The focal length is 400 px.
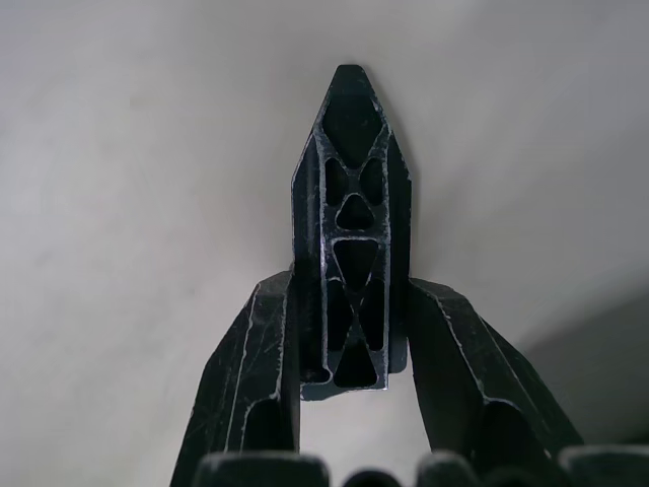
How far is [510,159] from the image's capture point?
3.58 inches

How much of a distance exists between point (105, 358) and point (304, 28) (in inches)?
3.90

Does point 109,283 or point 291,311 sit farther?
point 109,283

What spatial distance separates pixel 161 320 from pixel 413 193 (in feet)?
0.24

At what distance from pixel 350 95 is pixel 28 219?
0.09 metres

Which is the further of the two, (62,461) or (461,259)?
(62,461)

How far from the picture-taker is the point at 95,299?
0.10 metres

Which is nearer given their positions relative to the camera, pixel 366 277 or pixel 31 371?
pixel 366 277

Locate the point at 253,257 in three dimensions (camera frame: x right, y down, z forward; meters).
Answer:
(-0.018, 0.004, 0.099)

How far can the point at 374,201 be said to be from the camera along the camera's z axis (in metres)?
0.09

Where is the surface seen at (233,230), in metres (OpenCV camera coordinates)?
(-0.023, -0.002, 0.098)

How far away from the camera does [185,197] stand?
0.318ft

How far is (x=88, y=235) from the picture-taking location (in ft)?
0.33

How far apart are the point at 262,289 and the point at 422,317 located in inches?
1.37

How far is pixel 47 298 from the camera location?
106 mm

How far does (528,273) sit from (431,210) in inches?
1.13

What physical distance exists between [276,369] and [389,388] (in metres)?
0.05

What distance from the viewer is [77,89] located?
3.64 inches

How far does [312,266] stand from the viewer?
90mm

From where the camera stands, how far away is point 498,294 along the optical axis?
9.7 cm

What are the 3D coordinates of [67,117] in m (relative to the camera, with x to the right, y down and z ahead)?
(-0.062, -0.029, 0.094)
